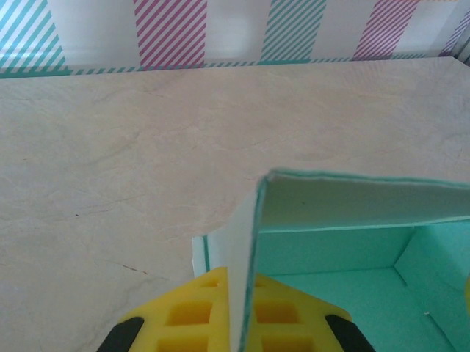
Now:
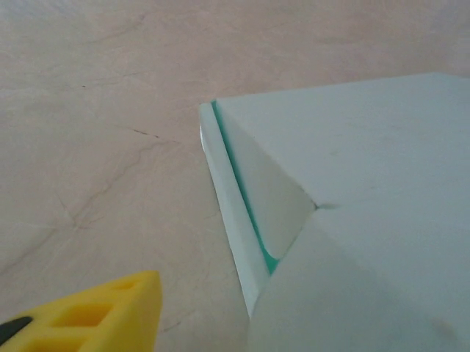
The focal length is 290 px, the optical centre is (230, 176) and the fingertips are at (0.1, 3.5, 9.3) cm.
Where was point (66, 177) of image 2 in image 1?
[52, 325]
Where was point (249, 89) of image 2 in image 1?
[234, 214]
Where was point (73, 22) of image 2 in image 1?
[71, 141]
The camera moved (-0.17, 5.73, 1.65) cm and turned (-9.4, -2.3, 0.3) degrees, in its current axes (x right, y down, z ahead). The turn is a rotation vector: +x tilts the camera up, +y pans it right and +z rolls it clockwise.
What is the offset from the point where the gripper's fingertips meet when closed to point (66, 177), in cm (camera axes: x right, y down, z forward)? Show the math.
Same point in image 1: (52, 325)
Lens distortion: small
Corrected for the turn = (52, 325) rotated by (9.4, 2.3, -0.3) degrees = (79, 267)
Parallax in y = 267 − 177 = 90 px
Pixels from centre = 267 − 176 = 91 px
Depth = (focal length × move down − pixels from centre × move ahead) / parallax = (290 × 5.73 − 91 × 1.65) / 90 = (1661.7 − 150.15) / 90 = 1511.55 / 90 = 16.8 cm
Right of the camera = (x − centre x) × depth / focal length = (66 − 230) × 16.8 / 290 = -9.5 cm
Down from the camera = (y − centre y) × depth / focal length = (177 − 176) × 16.8 / 290 = 0.1 cm
From the fingertips = (right, down, depth) − fingertips = (-9.5, 0.1, 16.8) − (0.1, 3.5, 9.3) = (-9.6, -3.4, 7.5) cm
Between the fingers? no
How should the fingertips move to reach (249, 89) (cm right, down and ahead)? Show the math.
Same point in image 1: (234, 214)
Lens distortion: small
Corrected for the turn = (234, 214) rotated by (9.4, 2.3, -0.3) degrees = (246, 166)
Parallax in y = 166 − 89 = 77 px
Pixels from centre = 166 − 176 = -10 px
Depth = (focal length × move down − pixels from centre × move ahead) / parallax = (290 × 5.73 − (-10) × 1.65) / 77 = (1661.7 − (-16.5)) / 77 = 1678.2 / 77 = 21.8 cm
Right of the camera = (x − centre x) × depth / focal length = (249 − 230) × 21.8 / 290 = 1.4 cm
Down from the camera = (y − centre y) × depth / focal length = (89 − 176) × 21.8 / 290 = -6.5 cm
From the fingertips = (right, down, depth) − fingertips = (1.4, -6.5, 21.8) − (0.1, 3.5, 9.3) = (1.3, -10.0, 12.5) cm
Between the fingers? no
